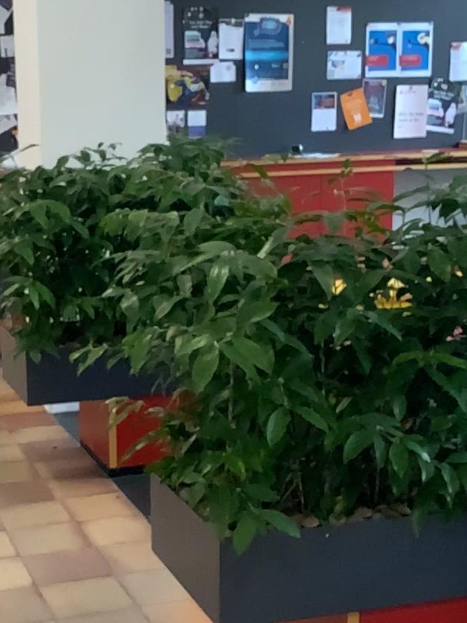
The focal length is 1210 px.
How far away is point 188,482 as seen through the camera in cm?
268

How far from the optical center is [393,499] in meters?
2.85

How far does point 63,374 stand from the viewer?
185 inches

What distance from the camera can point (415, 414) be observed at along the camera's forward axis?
9.42 feet

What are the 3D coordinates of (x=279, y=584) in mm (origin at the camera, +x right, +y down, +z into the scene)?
(102, 608, 2695)

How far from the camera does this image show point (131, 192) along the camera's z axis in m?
3.11

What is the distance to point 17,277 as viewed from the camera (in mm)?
4574

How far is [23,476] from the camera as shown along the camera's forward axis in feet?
15.0

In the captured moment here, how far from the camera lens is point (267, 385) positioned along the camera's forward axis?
258 centimetres

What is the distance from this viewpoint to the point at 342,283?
274 centimetres
